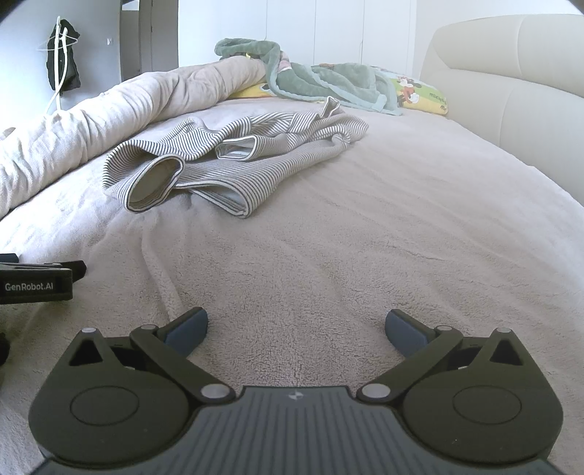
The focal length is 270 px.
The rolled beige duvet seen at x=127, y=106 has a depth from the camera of 0.595 metres.
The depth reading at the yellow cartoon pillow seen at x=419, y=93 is 1.152 metres.
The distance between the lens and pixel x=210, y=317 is 0.189 metres.
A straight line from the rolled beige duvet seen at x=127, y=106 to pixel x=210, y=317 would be 0.752 metres long.
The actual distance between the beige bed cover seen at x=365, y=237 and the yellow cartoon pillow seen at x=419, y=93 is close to 1.319 metres.
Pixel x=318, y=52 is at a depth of 2.327 metres.
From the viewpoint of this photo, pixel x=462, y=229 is 0.290 metres away.
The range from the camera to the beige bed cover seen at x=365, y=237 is 0.275 metres.
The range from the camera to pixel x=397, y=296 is 0.206 metres.
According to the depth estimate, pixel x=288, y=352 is 0.168 metres from the camera.
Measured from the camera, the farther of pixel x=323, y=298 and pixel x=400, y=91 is pixel x=400, y=91.
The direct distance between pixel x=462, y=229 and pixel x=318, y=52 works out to 2.899 metres.
